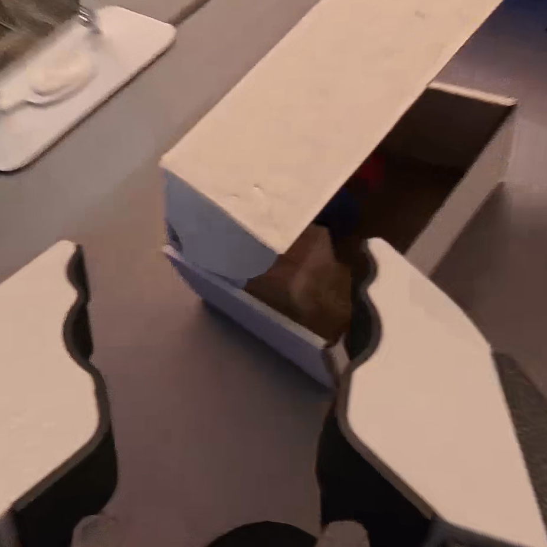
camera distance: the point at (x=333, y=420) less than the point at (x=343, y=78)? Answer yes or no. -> Yes
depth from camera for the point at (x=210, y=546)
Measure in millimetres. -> 205 millimetres
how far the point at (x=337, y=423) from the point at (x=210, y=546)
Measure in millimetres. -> 164 millimetres
